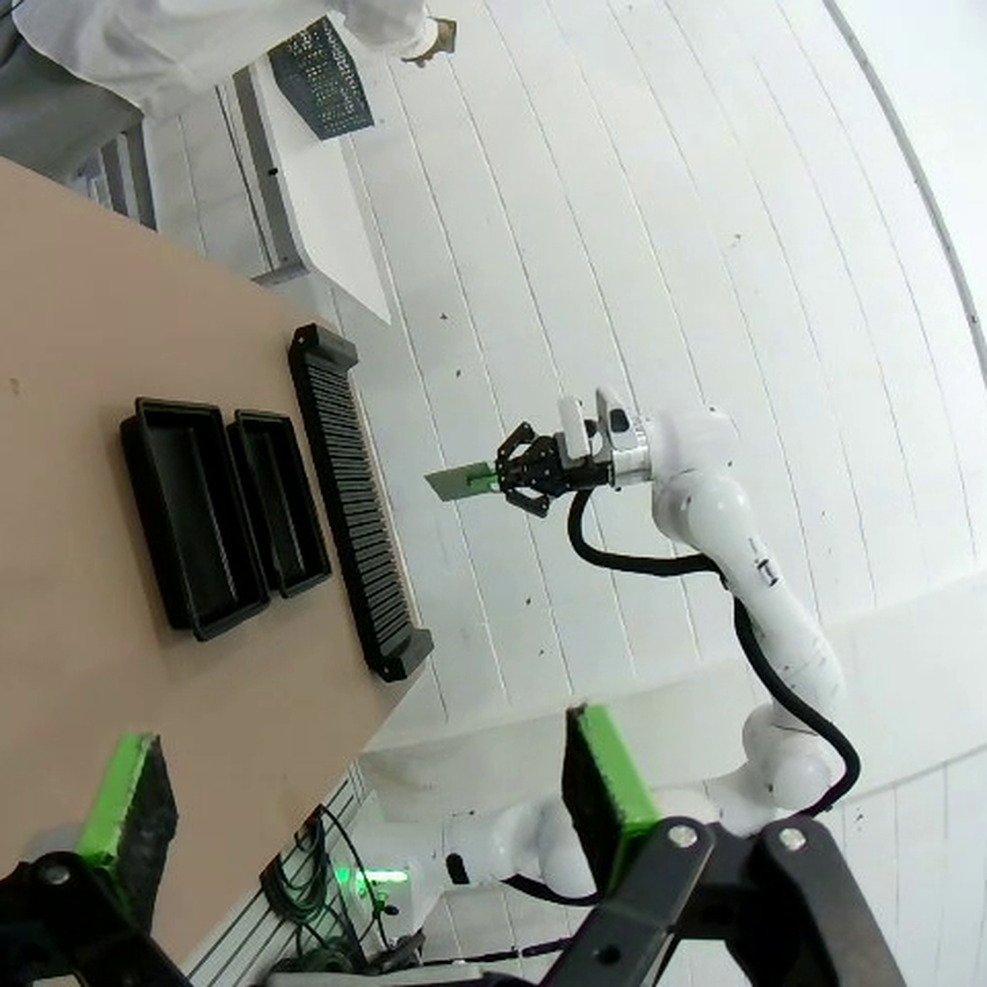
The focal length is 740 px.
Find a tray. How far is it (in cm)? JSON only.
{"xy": [188, 453], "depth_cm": 64.1}
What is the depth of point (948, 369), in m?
1.731
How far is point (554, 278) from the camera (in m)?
2.084
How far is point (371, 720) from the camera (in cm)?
89.1
